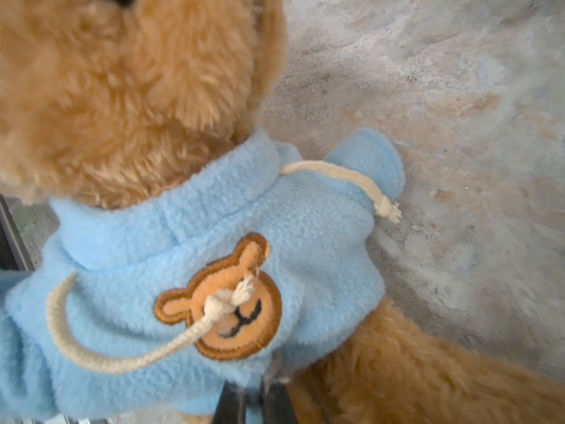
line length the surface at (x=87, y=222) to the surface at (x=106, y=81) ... 4.2 centimetres
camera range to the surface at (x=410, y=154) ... 17.2 centimetres
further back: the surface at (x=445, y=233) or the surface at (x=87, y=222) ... the surface at (x=445, y=233)
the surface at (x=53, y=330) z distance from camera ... 6.9 centimetres
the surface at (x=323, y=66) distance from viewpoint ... 21.2 centimetres
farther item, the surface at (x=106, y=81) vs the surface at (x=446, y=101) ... the surface at (x=446, y=101)
